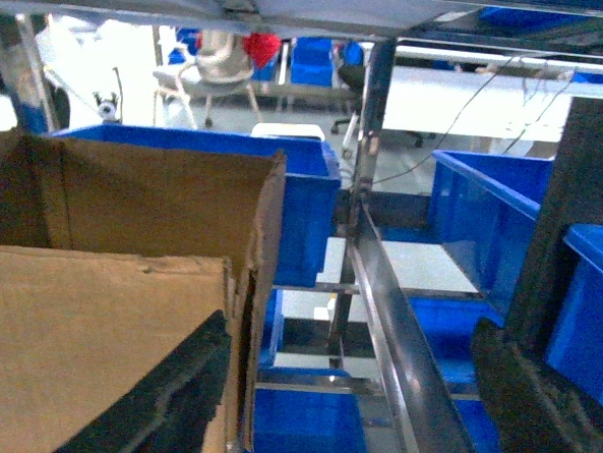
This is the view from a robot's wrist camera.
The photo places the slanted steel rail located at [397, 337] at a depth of fifty-one centimetres.
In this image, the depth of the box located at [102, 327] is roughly twenty-two centimetres.
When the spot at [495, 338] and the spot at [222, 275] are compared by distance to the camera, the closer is the spot at [495, 338].
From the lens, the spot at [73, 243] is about fifty-five centimetres away.
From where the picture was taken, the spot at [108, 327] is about twenty-two centimetres away.
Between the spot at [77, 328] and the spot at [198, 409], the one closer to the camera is the spot at [198, 409].
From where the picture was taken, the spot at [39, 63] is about eighty-two centimetres away.
